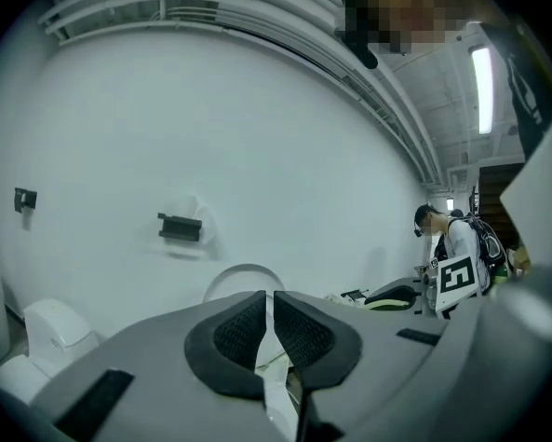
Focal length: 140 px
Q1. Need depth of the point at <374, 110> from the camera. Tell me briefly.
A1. Roughly 46.5 inches from the viewpoint.

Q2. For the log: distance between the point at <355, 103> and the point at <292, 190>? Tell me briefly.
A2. About 53.3 inches.

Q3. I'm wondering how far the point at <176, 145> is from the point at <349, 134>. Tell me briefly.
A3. Approximately 50.8 inches.

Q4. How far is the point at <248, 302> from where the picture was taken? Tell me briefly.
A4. Roughly 3.4 inches from the viewpoint.

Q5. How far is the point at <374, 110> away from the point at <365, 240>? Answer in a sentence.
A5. My estimate is 57.9 inches.

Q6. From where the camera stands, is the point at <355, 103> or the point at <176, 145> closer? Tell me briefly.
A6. the point at <176, 145>

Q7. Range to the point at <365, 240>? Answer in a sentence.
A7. It's roughly 42.1 inches from the lens.

